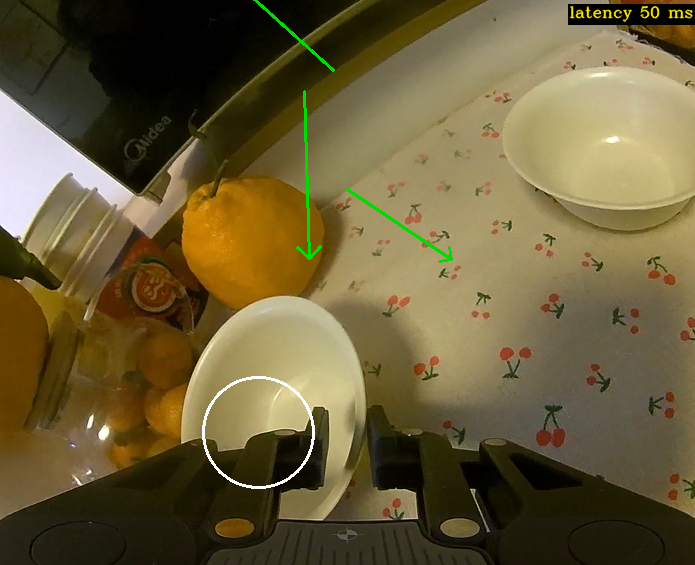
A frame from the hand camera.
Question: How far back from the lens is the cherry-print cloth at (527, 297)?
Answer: roughly 168 mm

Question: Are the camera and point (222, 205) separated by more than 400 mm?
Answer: no

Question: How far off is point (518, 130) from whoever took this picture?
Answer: roughly 173 mm

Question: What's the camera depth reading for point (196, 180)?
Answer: roughly 316 mm

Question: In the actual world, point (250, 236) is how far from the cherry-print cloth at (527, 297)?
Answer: roughly 155 mm

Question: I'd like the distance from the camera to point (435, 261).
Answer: roughly 214 mm

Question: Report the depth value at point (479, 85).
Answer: roughly 283 mm

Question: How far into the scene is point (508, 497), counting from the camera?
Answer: roughly 62 mm

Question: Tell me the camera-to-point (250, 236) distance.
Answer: roughly 222 mm

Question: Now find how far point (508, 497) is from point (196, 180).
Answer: roughly 332 mm

